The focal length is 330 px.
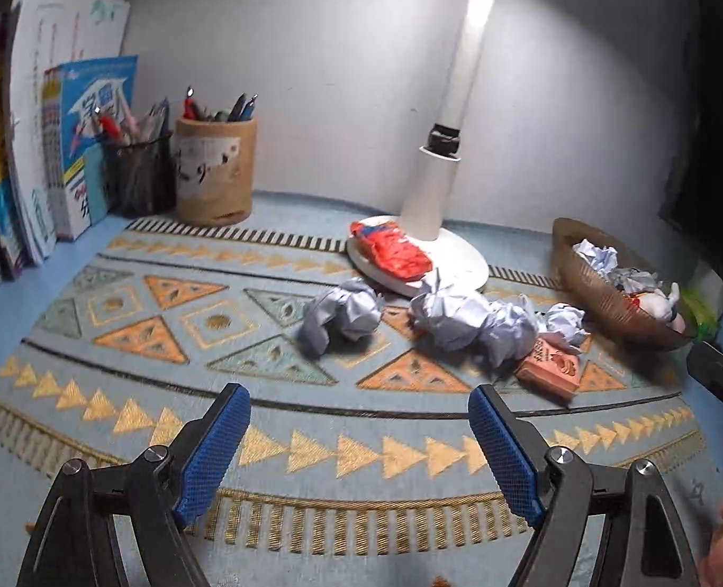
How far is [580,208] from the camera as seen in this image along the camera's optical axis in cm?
42.2

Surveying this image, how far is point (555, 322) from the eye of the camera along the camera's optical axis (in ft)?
0.83

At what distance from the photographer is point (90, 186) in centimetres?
27.5

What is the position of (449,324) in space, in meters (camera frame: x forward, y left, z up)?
(0.226, -0.063, -0.022)

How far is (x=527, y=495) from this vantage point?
0.196ft

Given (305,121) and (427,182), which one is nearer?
(427,182)

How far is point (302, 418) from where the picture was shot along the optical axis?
18.0 centimetres

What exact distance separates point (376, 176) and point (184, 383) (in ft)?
1.09

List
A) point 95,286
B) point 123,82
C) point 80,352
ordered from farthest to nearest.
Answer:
point 123,82 > point 95,286 > point 80,352

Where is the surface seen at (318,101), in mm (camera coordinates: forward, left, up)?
(342, 51, 233)

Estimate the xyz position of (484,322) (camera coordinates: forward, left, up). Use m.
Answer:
(0.227, -0.091, -0.021)

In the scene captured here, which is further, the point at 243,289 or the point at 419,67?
the point at 419,67

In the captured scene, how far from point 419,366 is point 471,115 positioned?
1.047 feet

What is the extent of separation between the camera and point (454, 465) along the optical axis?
16.9cm

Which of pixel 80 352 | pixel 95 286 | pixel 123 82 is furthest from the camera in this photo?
pixel 123 82

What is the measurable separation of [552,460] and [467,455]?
126 mm

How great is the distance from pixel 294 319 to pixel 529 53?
1.418 ft

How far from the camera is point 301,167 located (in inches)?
15.41

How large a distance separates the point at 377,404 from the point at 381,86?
1.138 ft

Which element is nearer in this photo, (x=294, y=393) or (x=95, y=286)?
(x=294, y=393)

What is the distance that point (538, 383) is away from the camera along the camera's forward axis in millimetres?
228

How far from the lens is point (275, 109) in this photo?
34.4 centimetres

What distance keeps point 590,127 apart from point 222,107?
51.4 cm
